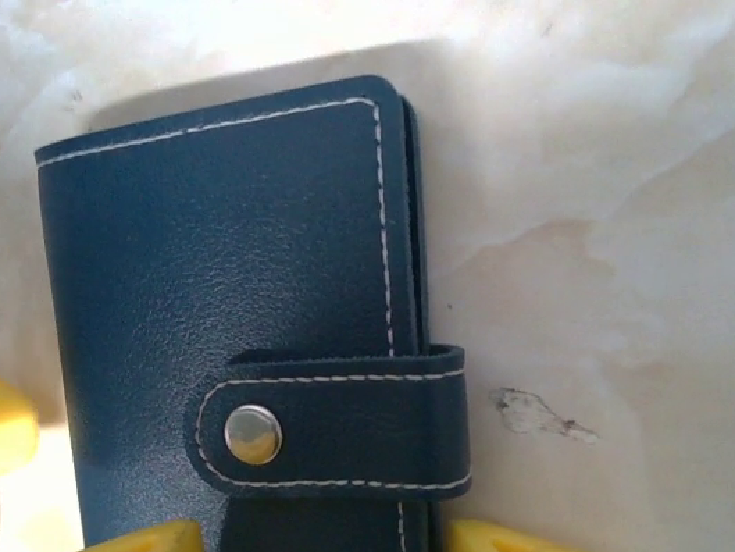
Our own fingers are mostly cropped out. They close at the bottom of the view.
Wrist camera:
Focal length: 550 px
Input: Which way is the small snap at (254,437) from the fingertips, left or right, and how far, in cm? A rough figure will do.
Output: left by 1cm
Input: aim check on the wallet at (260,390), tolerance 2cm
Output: no
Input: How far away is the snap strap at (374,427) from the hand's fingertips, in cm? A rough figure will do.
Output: 3cm
